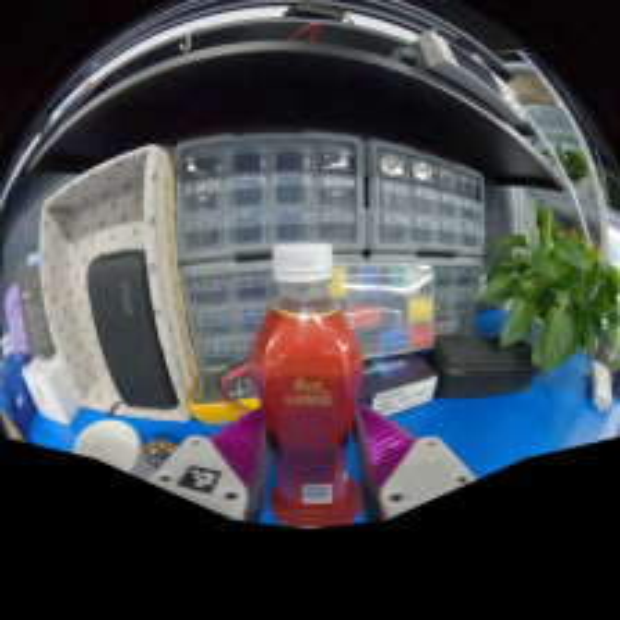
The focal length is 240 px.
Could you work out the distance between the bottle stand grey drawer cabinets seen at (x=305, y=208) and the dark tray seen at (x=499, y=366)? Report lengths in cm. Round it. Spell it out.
Thirty-seven centimetres.
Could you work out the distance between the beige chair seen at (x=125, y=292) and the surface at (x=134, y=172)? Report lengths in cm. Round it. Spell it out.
Sixteen centimetres.
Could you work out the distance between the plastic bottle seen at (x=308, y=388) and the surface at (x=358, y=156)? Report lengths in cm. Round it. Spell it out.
Thirty-four centimetres.
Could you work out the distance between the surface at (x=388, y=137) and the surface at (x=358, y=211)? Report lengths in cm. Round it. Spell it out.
Twenty-six centimetres.
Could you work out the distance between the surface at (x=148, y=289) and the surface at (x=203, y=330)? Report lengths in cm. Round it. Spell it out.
Thirteen centimetres.
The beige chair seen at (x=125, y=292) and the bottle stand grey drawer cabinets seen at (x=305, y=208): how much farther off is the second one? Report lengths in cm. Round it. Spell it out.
Eleven centimetres.
